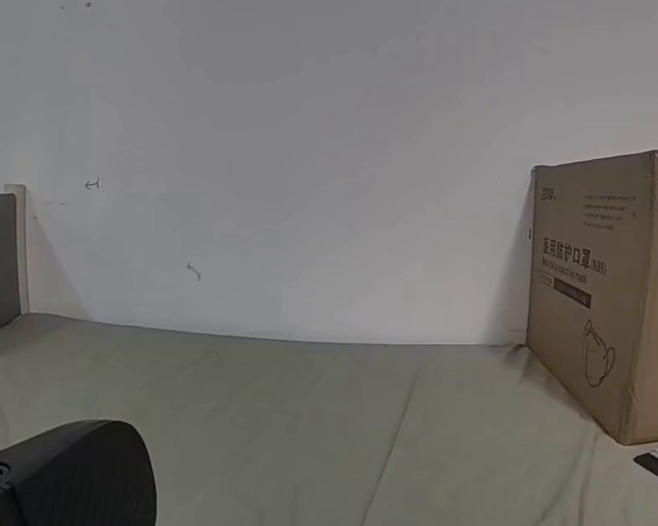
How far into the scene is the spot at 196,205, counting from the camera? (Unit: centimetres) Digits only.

129.6

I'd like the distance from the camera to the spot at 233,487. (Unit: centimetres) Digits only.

61.5

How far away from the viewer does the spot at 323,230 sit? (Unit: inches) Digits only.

50.4

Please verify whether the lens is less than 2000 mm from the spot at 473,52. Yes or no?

Yes.

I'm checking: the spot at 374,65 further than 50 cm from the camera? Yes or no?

Yes.

